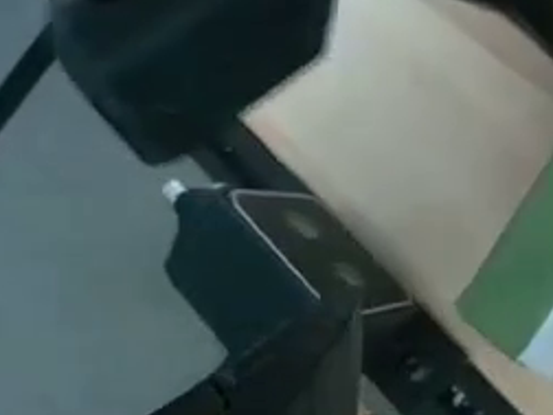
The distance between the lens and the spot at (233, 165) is 23.4 centimetres.
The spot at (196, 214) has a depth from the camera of 17.4 centimetres.
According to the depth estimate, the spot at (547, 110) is 18.5 centimetres from the camera.
